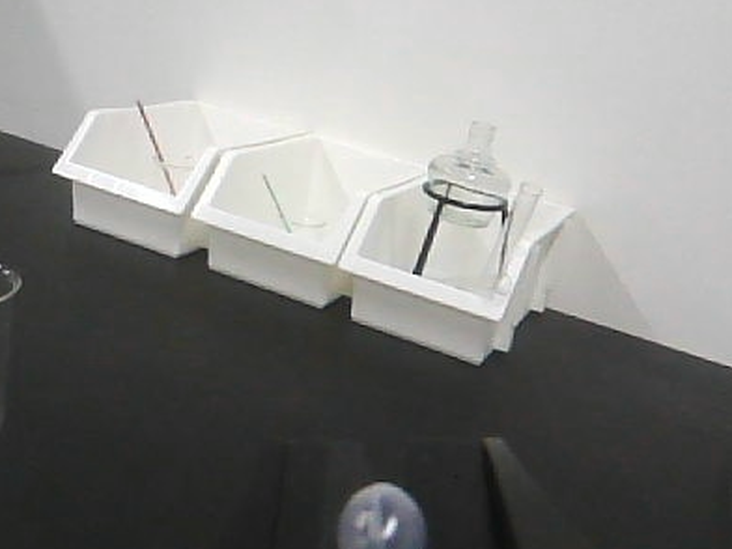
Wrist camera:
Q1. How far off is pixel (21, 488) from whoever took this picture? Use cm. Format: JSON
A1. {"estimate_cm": 53.5}

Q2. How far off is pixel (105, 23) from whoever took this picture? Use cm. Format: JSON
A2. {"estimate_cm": 114.7}

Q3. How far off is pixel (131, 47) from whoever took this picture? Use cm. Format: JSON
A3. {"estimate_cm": 114.1}

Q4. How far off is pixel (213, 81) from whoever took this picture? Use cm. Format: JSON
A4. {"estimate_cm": 110.5}

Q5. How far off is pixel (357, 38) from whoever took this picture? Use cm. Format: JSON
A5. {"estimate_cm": 101.7}

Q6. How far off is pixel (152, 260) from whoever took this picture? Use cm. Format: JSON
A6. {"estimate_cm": 90.7}

